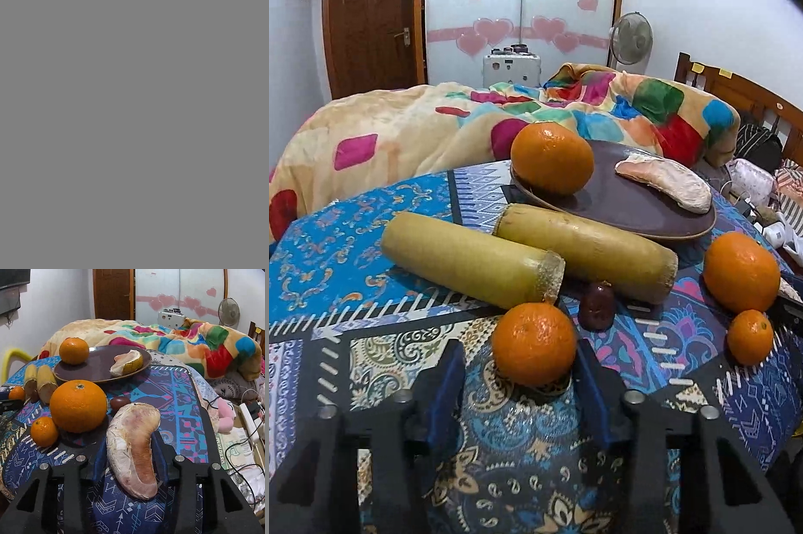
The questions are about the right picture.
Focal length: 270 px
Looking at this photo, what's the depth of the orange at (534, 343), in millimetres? approximately 98 millimeters
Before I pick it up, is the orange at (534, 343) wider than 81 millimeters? no
